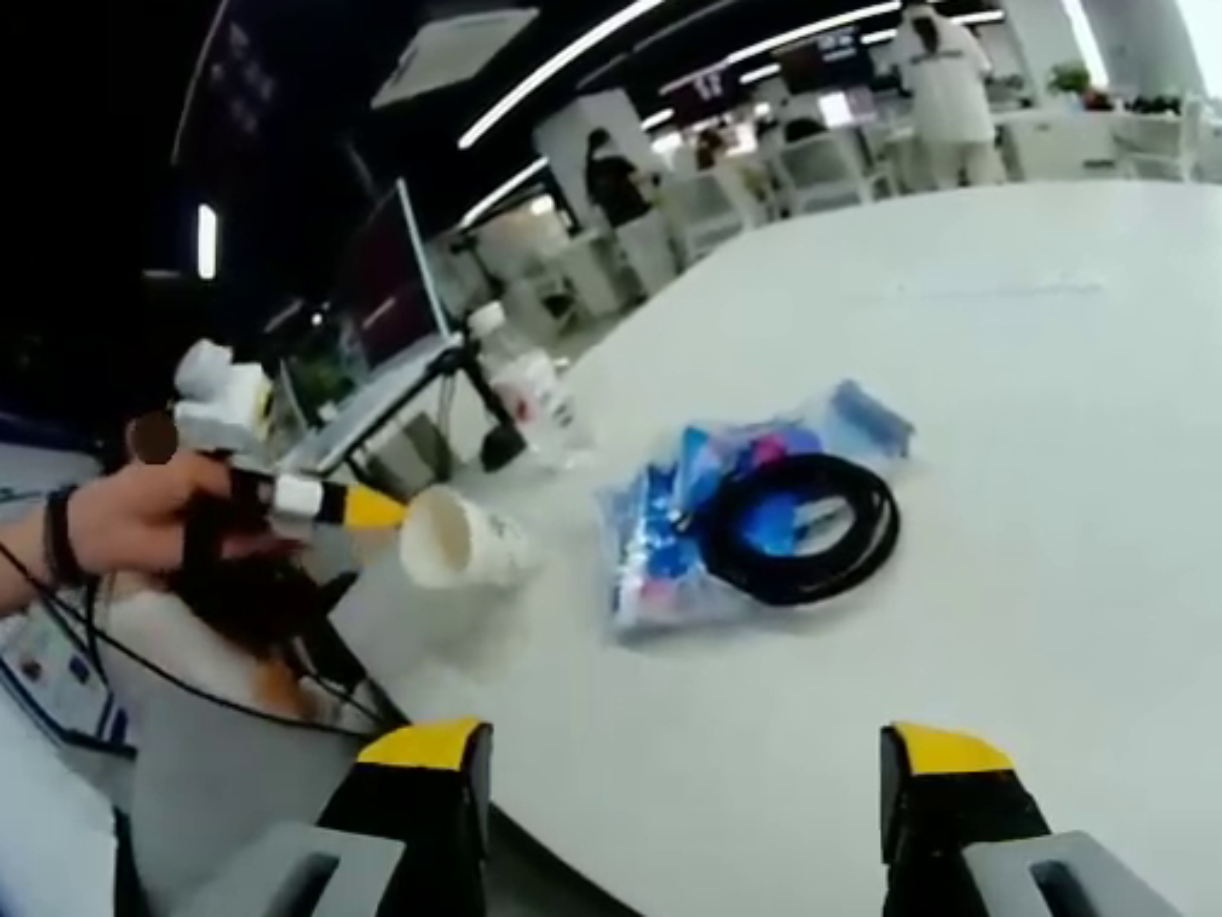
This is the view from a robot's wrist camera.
Judging by the image, how wide do you think the bottle seen at (521, 371) is? Give it in mm. A rough figure will do.
59
